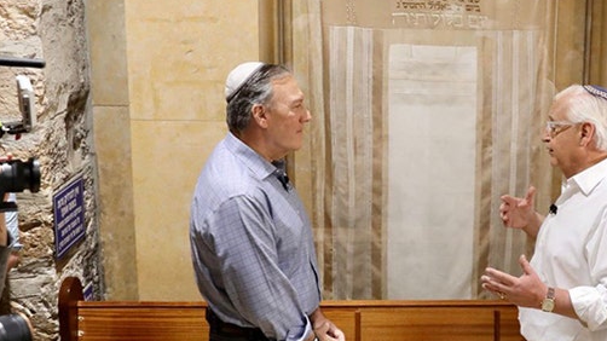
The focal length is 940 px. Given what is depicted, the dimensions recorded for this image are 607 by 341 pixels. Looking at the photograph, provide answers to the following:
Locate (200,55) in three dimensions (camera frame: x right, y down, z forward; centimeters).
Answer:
(-40, -45, 378)

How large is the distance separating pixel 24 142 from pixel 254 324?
124 centimetres

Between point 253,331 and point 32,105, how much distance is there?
4.11 feet

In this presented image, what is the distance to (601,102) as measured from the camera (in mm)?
2951

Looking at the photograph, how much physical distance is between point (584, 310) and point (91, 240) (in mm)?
2290

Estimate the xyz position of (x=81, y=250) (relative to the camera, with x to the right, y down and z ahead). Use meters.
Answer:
(-0.92, 0.34, 4.09)

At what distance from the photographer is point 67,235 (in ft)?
12.7

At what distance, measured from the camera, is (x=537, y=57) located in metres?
3.92

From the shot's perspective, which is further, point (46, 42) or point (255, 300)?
point (46, 42)

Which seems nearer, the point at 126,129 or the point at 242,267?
the point at 242,267

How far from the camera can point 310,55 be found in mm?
4037

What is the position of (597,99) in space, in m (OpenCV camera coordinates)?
(0.95, -0.23, 2.96)

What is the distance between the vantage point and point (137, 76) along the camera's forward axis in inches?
151

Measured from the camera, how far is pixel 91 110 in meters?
4.19

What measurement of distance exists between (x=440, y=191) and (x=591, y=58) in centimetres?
87

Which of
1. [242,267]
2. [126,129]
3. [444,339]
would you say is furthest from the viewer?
[126,129]

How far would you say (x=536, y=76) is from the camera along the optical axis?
394cm

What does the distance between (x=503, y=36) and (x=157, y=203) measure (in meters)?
1.59

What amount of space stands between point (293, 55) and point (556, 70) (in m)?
1.14

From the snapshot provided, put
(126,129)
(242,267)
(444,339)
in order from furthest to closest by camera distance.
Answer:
(126,129) → (444,339) → (242,267)

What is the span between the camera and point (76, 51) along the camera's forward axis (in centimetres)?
402

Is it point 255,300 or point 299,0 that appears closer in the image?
point 255,300

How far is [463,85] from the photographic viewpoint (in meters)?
3.98
